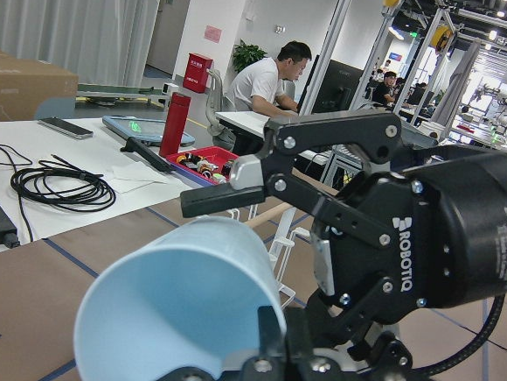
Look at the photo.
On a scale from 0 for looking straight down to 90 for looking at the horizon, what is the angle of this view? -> 68°
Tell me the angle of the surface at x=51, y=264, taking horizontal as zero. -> 0°
